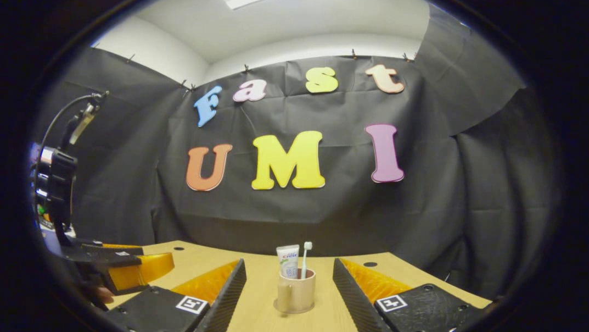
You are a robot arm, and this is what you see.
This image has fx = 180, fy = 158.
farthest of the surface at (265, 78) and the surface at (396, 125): The surface at (265, 78).
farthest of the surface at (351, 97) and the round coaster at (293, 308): The surface at (351, 97).
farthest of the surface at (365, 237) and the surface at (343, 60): The surface at (343, 60).
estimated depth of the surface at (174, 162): 1021 millimeters.
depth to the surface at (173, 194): 928 millimeters.
